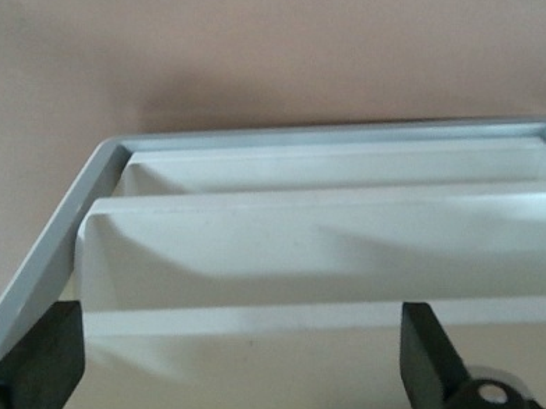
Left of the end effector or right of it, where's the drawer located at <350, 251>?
Right.
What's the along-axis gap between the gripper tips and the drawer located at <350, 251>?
4.1 inches.
